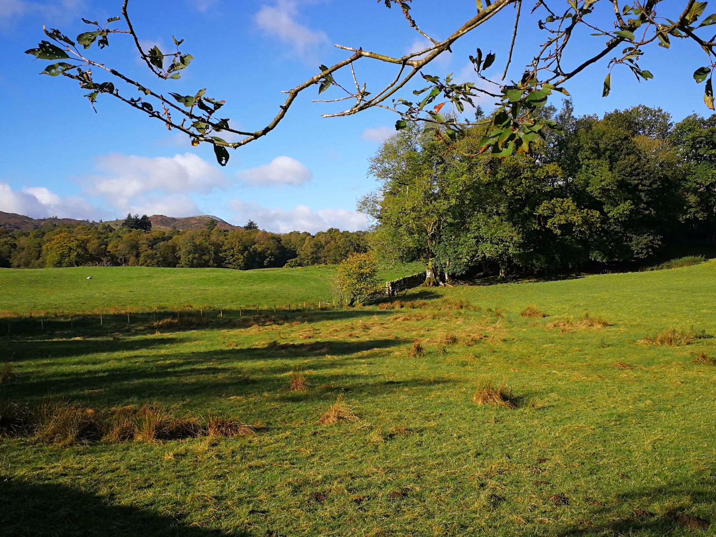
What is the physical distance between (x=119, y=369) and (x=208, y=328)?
10.0 meters

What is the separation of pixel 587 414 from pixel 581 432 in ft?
3.33

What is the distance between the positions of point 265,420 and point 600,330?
12.9 meters

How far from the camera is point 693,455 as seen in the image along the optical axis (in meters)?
5.72

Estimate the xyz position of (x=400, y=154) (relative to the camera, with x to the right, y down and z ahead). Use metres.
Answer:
(3.25, -8.49, 36.26)

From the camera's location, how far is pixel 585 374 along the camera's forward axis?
10682 millimetres

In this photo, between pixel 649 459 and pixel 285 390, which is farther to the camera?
pixel 285 390

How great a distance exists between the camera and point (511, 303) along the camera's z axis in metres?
25.8

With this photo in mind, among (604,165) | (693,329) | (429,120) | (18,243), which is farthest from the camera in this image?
(18,243)

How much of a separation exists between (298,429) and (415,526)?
3.39 metres

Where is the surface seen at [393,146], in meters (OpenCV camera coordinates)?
(2.71, -9.16, 36.47)

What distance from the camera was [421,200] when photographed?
34.7 m

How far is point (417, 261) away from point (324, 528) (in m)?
36.7

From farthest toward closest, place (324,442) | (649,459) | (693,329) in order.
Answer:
1. (693,329)
2. (324,442)
3. (649,459)

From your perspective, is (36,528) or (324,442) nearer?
(36,528)

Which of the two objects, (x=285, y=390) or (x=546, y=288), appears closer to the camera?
(x=285, y=390)

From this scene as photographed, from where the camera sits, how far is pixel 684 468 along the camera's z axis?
5.33 metres

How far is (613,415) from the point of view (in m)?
7.57

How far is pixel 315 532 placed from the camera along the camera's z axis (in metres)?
4.28

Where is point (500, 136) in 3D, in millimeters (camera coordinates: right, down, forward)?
(549, -508, 1849)

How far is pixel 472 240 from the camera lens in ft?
118

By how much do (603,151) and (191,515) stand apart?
4543 centimetres

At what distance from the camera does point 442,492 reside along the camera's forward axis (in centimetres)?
501
